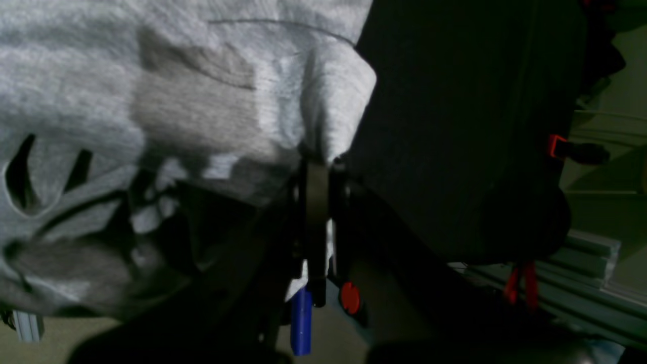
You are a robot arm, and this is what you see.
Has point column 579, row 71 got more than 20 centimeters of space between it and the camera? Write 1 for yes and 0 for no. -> 1
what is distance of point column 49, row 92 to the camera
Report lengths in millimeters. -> 88 millimeters, roughly.
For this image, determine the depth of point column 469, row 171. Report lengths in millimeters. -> 287 millimeters, roughly.
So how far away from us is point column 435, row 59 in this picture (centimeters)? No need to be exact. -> Roughly 24 centimeters.
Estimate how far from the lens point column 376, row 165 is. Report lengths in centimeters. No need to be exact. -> 22 centimeters, roughly.
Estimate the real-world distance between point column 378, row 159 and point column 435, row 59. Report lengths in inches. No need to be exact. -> The distance is about 4 inches.
